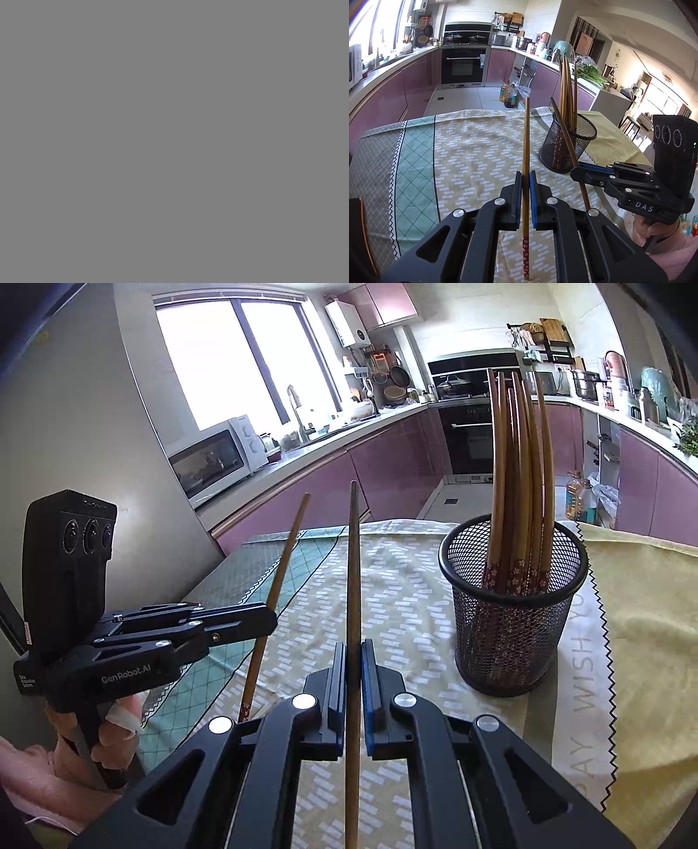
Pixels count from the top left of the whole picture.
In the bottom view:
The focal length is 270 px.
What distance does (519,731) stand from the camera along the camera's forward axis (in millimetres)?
129

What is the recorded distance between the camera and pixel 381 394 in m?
2.15

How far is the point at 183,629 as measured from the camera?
115 mm

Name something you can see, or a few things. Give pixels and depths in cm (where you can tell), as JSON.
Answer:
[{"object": "yellow towel", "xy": [646, 614]}, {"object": "holder", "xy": [511, 632], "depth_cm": 11.7}, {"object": "darker chopstick", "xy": [353, 570]}]

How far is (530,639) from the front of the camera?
0.12 metres

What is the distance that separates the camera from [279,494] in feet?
2.64

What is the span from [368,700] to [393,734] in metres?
0.01

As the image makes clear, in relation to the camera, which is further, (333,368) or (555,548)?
(333,368)

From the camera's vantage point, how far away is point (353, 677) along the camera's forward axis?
0.11m

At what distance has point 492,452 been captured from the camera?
1.85m

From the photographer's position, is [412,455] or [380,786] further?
[412,455]

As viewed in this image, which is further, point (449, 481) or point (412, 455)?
point (449, 481)

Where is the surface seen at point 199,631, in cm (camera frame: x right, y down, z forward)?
(-7.9, 2.4, 12.2)

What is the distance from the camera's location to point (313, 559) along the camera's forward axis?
39.3 centimetres

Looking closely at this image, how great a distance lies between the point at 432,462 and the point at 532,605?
2.30 meters

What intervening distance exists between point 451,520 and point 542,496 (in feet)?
5.83

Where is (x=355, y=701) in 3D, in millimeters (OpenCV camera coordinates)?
(2, 48, 103)

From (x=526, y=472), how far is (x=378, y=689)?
15.6 cm
